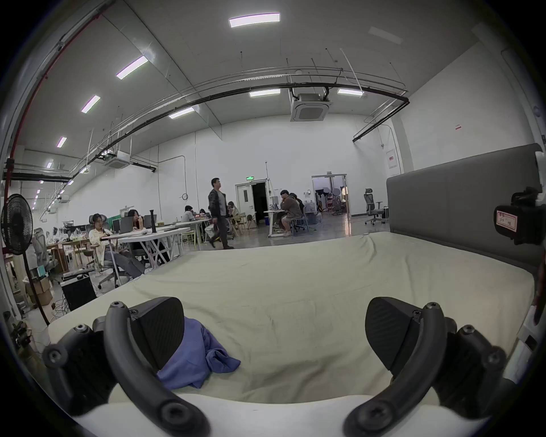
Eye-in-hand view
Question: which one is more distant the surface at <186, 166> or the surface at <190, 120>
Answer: surface at <186, 166>

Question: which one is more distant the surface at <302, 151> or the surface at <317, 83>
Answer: surface at <302, 151>

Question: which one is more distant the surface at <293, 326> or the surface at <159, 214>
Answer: surface at <159, 214>

